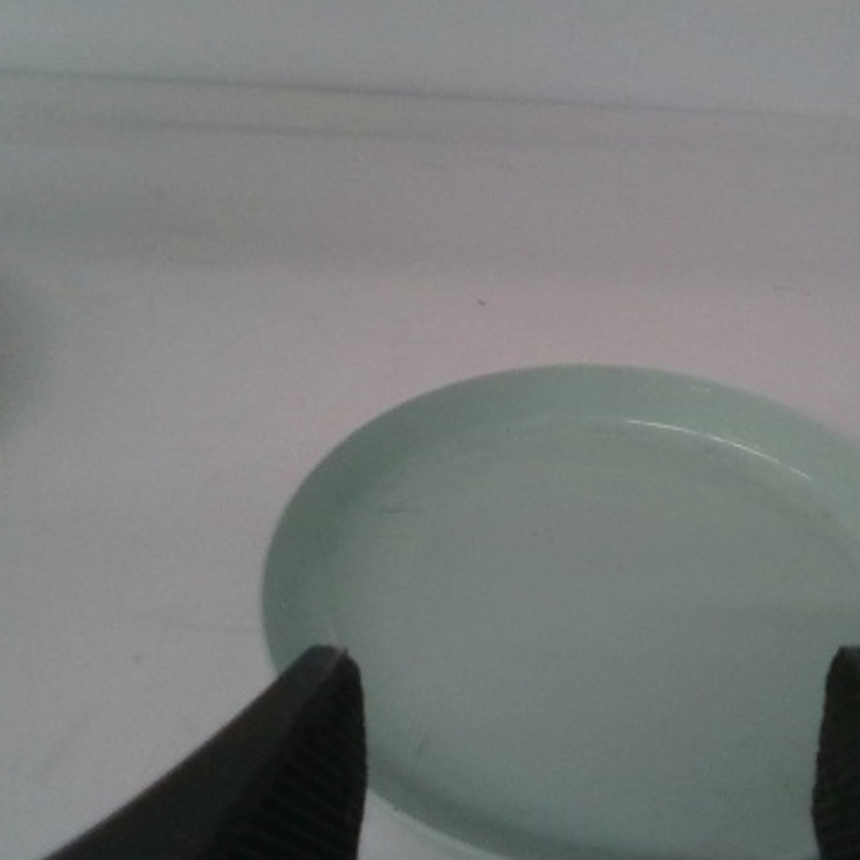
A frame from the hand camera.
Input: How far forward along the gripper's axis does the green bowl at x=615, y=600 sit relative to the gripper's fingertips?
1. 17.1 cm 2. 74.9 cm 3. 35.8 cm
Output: 1. 17.1 cm
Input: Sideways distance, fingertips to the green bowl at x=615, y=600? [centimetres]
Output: right: 1.3 cm
